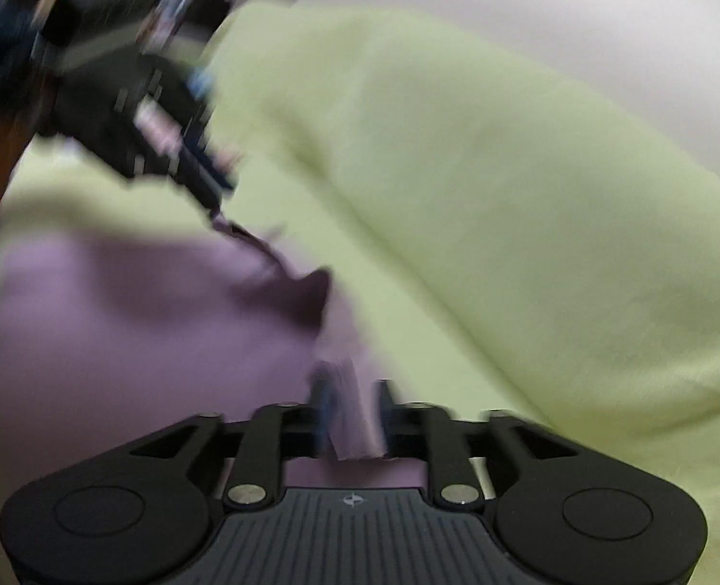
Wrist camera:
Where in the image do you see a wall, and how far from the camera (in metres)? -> (573, 44), 0.413 meters
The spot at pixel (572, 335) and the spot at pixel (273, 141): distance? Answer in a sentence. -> It's about 0.816 meters.
